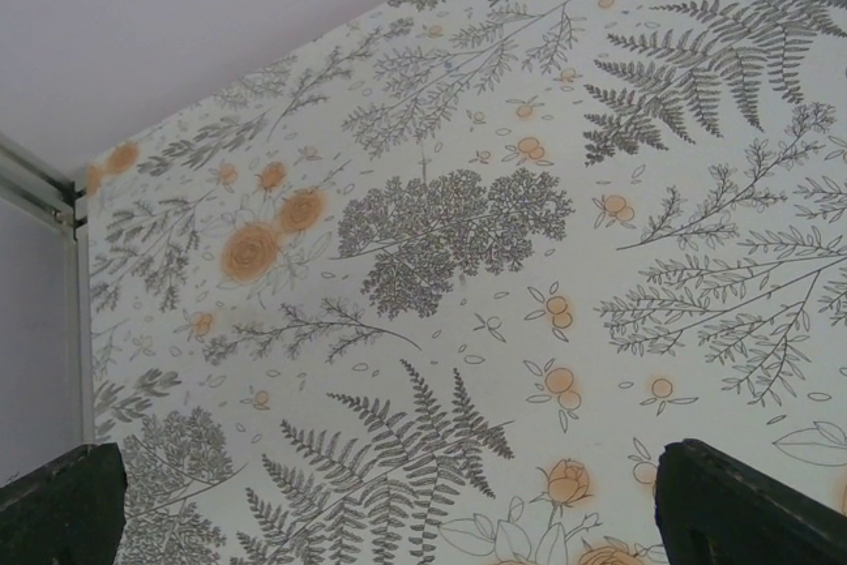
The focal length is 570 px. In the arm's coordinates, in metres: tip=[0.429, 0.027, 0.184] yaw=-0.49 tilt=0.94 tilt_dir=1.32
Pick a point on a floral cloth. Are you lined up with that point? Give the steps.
Floral cloth: pixel (520, 245)
Where the gripper would land if lowered straight down: (520, 522)
Error right in the image ≈ 0.015 m
Error up in the image ≈ 0.131 m
Image right, in the arm's axes = (cos(yaw), sin(yaw)) = (cos(-0.49), sin(-0.49)) = (0.882, -0.471)
Image up, in the arm's axes = (-sin(yaw), cos(yaw)) = (0.471, 0.882)
Move = error right · image right + error up · image up = 0.015 · (0.882, -0.471) + 0.131 · (0.471, 0.882) = (0.075, 0.108) m
Target = tip + move = (0.429, 0.027) + (0.075, 0.108) = (0.504, 0.135) m
Length of the move = √(0.075² + 0.108²) = 0.131 m
Lined up (within 0.02 m)? 0.131 ≥ 0.02, so no
